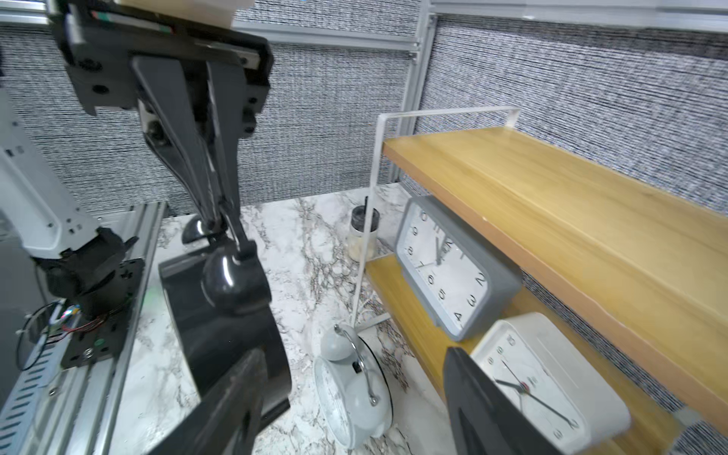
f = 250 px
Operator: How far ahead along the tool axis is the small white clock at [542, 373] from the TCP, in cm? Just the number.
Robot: 6.3
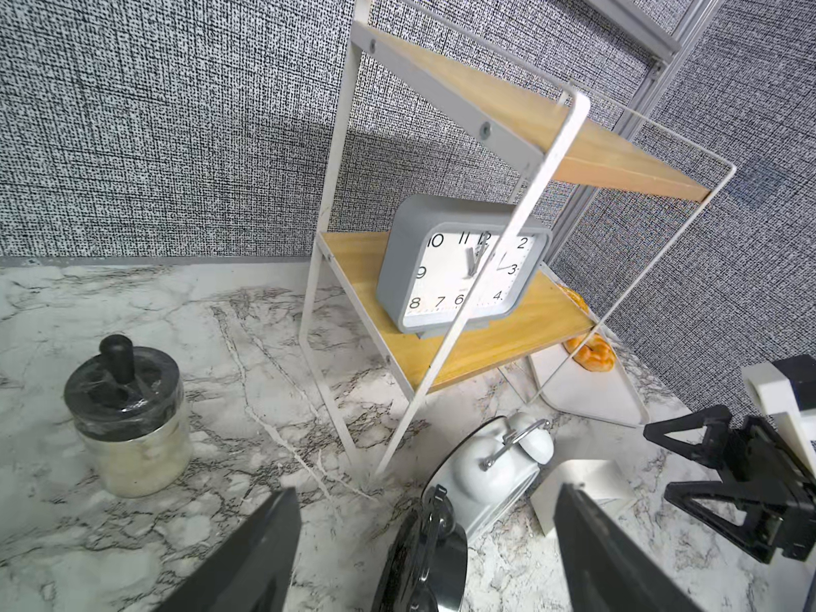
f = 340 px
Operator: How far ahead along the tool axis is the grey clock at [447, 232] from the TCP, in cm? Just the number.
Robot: 18.0
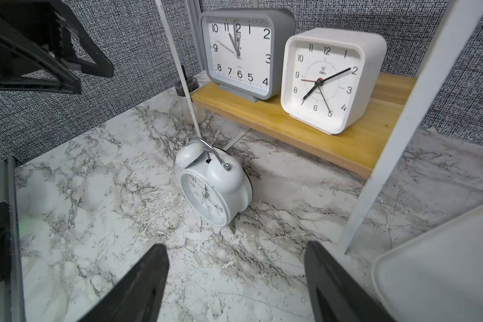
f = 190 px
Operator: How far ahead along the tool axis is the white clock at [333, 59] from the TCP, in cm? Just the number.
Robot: 14.0
